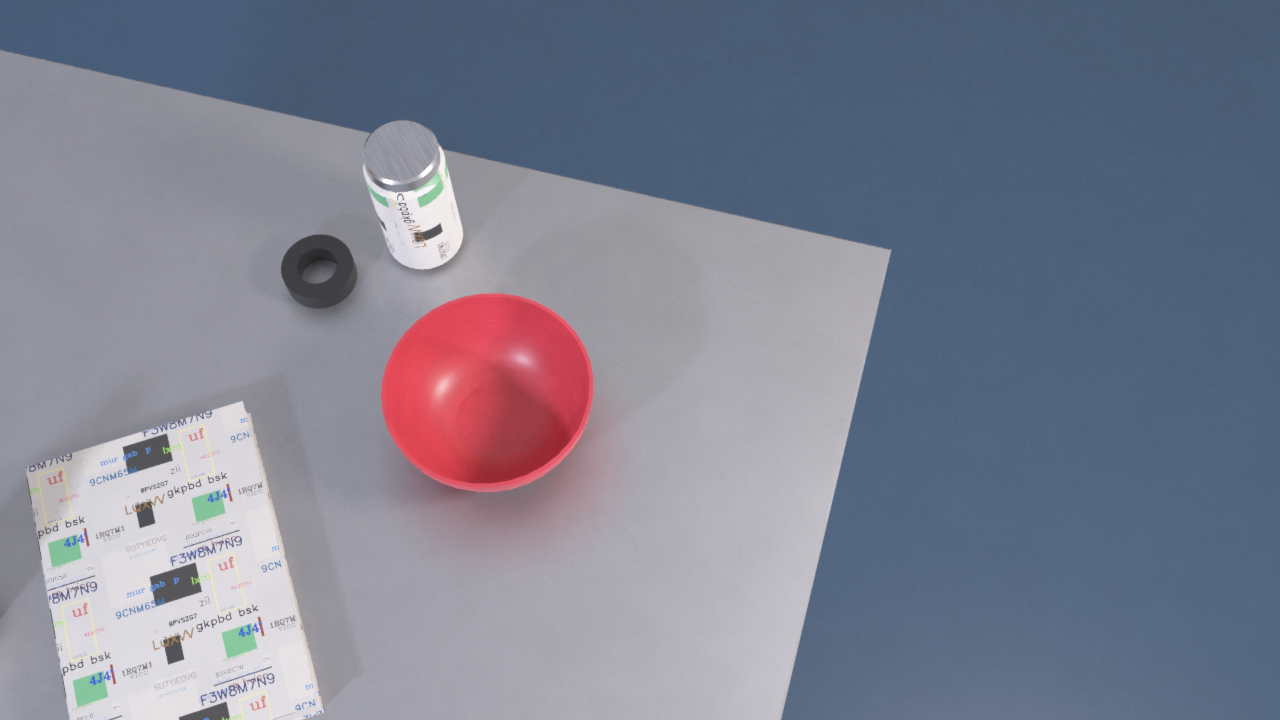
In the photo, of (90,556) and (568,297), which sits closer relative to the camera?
(90,556)

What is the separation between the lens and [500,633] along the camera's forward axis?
1148 millimetres

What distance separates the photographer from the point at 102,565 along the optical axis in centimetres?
115.1

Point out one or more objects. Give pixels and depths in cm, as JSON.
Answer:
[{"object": "jar", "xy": [412, 194], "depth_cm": 117.2}]

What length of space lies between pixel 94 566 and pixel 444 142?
1.322 metres

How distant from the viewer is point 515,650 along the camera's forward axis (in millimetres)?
1142

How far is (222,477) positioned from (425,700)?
22.8 cm

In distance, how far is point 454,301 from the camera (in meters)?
1.191

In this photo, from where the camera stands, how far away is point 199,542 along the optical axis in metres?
1.157

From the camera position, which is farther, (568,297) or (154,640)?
(568,297)

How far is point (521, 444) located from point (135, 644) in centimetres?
31.4

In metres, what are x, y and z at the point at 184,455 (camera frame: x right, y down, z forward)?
(-0.344, 0.072, 1.186)

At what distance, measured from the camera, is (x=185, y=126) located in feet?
4.399

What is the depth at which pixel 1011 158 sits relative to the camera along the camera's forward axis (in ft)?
7.693

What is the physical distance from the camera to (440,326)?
3.944ft

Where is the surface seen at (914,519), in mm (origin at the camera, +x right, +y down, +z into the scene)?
(368, 214, 2109)

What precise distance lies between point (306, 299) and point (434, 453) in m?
0.173

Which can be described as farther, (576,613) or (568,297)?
(568,297)
